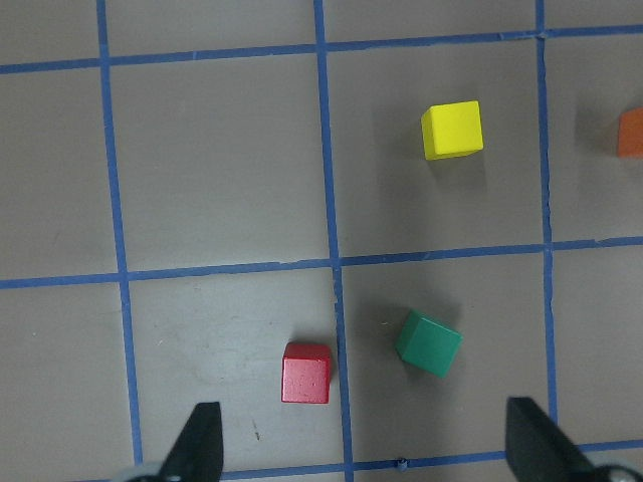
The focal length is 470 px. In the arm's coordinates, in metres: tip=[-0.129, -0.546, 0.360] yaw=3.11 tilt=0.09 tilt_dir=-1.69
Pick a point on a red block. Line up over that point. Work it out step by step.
Red block: pixel (306, 362)
Where the gripper would land: (335, 286)
Offset right in the image ≈ -0.032 m
Offset up in the image ≈ -0.071 m
Image right, in the arm's axes = (cos(yaw), sin(yaw)) = (cos(3.11), sin(3.11)) = (-1.000, 0.032)
Image up, in the arm's axes = (-sin(yaw), cos(yaw)) = (-0.032, -1.000)
Move = offset right × image right + offset up × image up = -0.032 × (-1.000, 0.032) + (-0.071) × (-0.032, -1.000) = (0.034, 0.070) m
Target = tip + move = (-0.129, -0.546) + (0.034, 0.070) = (-0.095, -0.476) m
Distance to move = √(0.034² + 0.070²) = 0.078 m
Already lined up (within 0.02 m)? 0.078 ≥ 0.02, so no
